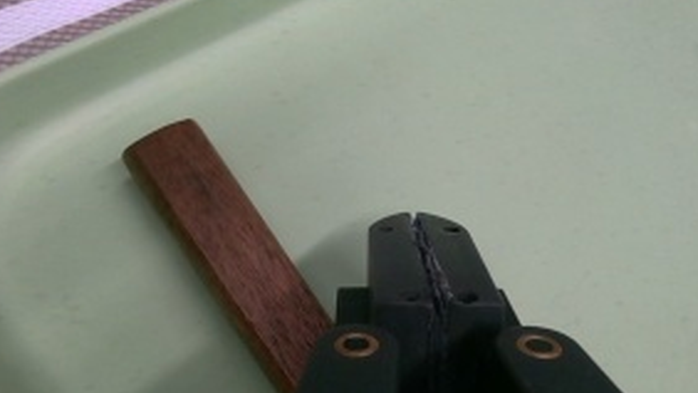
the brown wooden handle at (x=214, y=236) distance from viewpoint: 0.104 m
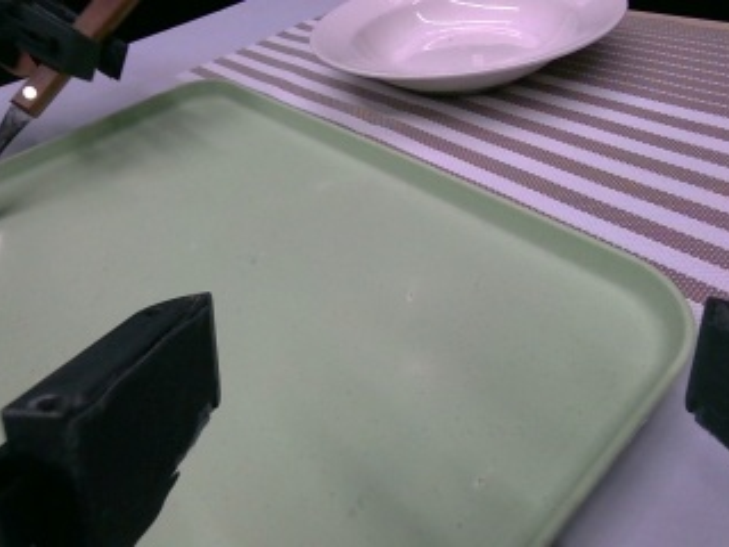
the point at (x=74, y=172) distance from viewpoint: 0.336 m
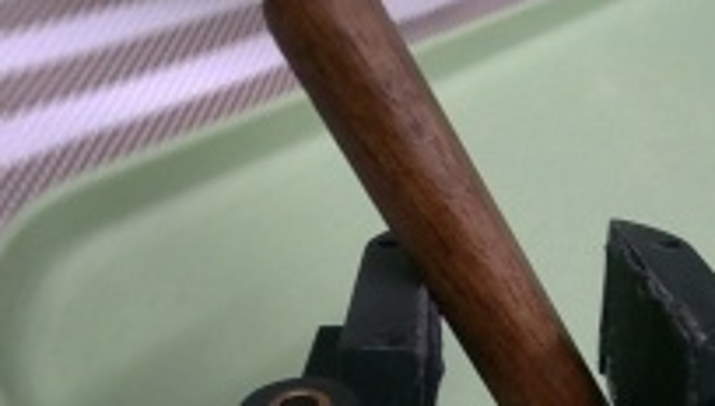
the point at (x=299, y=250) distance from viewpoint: 0.170 m
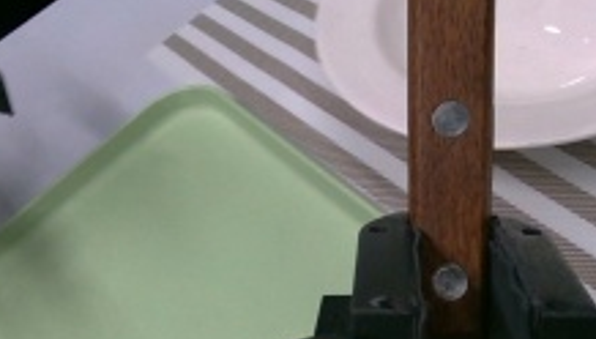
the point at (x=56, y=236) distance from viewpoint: 0.342 m
